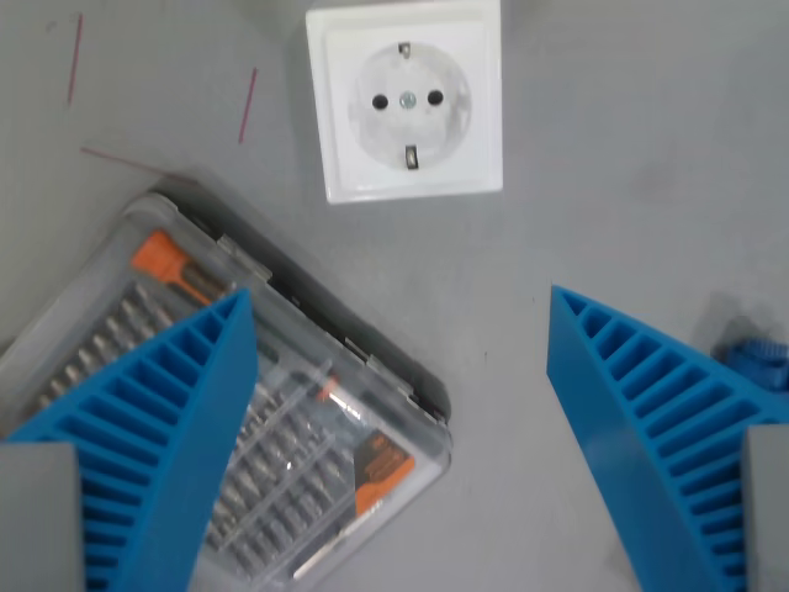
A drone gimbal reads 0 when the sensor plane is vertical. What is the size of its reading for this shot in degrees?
67 deg
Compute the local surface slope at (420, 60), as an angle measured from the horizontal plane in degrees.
49 deg
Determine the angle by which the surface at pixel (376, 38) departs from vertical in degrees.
90 deg
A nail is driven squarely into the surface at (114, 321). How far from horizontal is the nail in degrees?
83 deg
